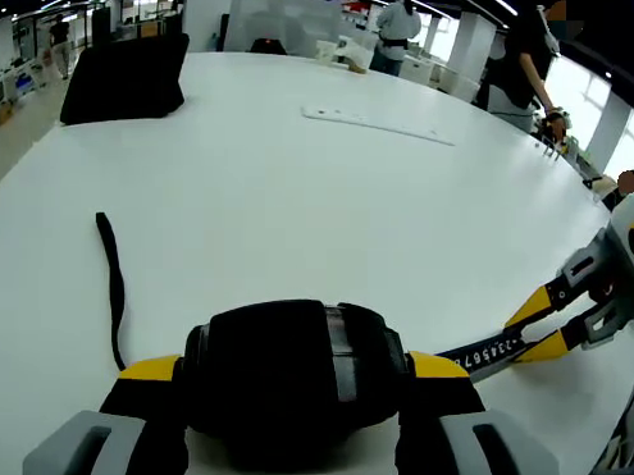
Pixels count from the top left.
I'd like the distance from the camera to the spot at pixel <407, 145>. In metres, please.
around 0.420 m
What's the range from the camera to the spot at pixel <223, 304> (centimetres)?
around 17.1 cm
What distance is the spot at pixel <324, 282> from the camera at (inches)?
around 7.9 in
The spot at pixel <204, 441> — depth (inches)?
around 4.2 in
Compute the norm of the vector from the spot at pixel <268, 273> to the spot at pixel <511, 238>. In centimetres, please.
around 32.1 cm
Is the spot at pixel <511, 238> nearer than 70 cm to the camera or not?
yep
